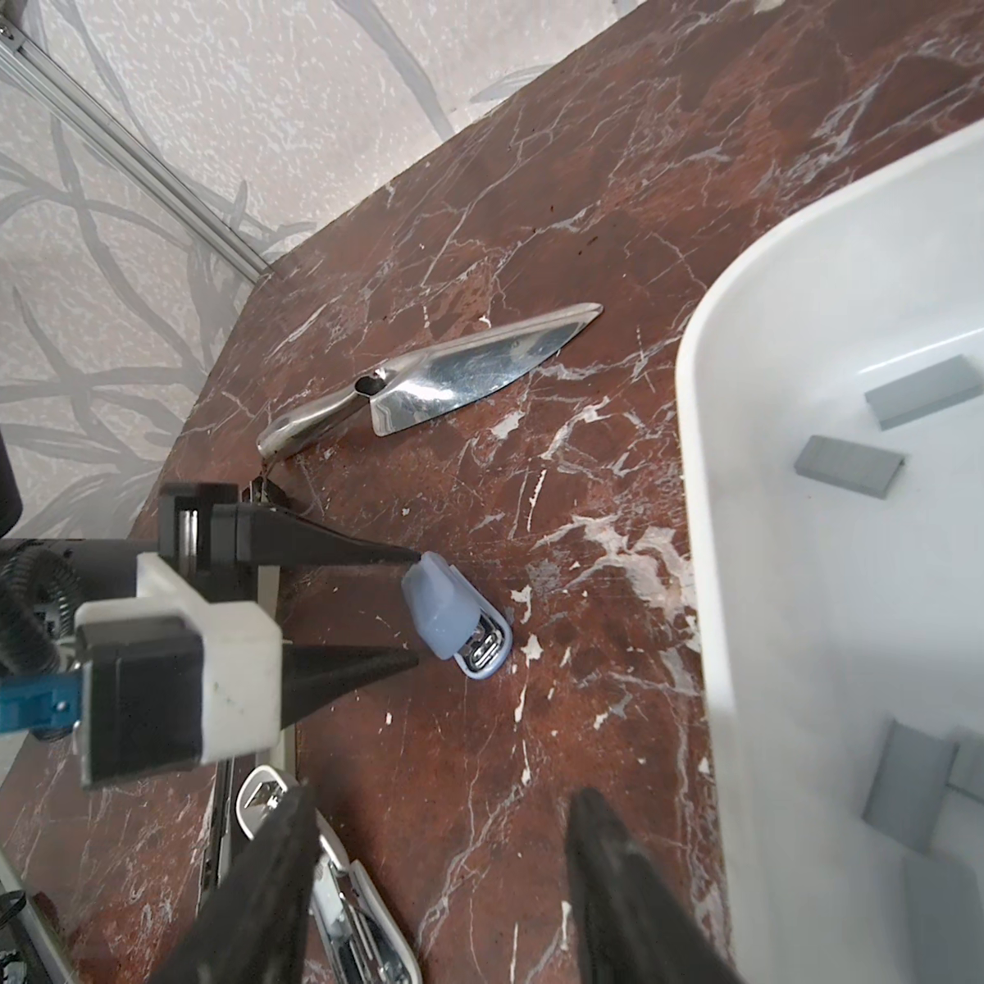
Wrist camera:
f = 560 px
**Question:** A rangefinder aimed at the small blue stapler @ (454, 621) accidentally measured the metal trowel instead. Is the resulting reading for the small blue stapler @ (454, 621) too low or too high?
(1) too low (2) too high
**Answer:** (2)

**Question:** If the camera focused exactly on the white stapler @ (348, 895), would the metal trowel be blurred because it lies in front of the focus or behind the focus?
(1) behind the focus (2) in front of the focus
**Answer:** (1)

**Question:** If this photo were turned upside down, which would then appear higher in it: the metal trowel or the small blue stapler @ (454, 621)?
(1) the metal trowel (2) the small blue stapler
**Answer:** (2)

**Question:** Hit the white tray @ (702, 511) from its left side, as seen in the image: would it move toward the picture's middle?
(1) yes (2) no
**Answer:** (2)

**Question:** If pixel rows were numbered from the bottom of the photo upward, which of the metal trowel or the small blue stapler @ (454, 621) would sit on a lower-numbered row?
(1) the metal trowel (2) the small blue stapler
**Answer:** (2)

